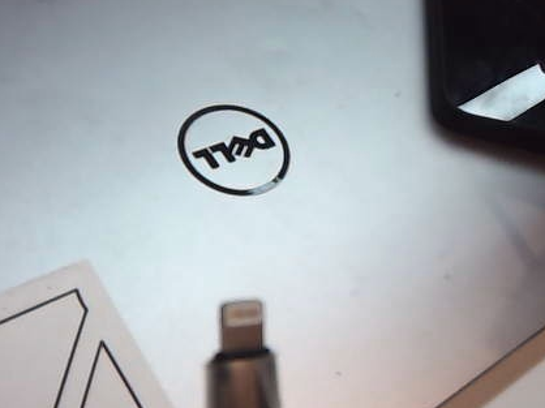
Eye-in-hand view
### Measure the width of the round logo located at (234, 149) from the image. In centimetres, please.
4 cm

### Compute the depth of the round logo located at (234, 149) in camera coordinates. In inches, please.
8 in

